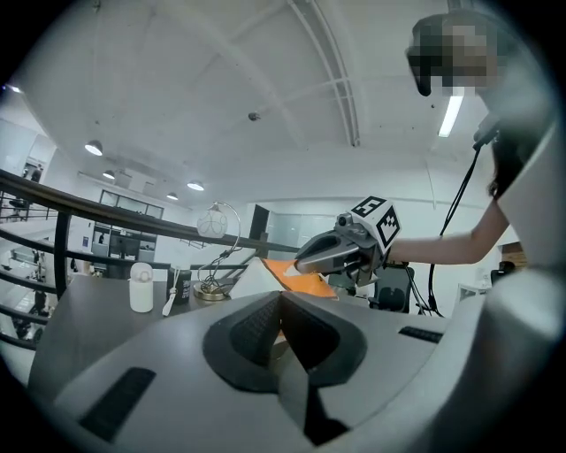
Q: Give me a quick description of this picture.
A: A fisheye view over a dark table in a bright white room, with a person on the right using a handheld gripper with marker patterns near something orange and white.
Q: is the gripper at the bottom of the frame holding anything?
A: I can't see anything clearly held in its jaws.
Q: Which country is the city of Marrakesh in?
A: Marrakesh is in Morocco.
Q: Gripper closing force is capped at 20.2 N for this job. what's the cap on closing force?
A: 20.2 N
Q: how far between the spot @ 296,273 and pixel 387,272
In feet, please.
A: 5.5 ft.
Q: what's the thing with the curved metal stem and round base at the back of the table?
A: A small table lamp
